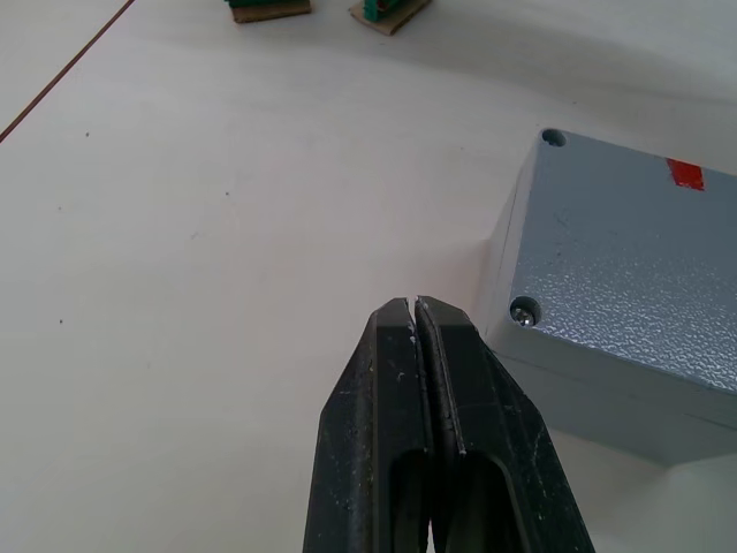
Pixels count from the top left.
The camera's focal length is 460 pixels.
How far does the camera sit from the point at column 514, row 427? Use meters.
The range from the camera to the point at column 514, row 427 is 0.06 meters.

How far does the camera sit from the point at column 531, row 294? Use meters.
The range from the camera to the point at column 531, row 294 is 0.10 meters.

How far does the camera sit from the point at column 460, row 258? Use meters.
The range from the camera to the point at column 460, row 258 is 0.17 meters.

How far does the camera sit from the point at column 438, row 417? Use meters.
The range from the camera to the point at column 438, row 417 is 0.06 meters.

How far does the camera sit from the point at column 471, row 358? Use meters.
The range from the camera to the point at column 471, row 358 is 0.07 meters.

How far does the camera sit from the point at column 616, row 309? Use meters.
The range from the camera to the point at column 616, row 309 is 0.10 meters.

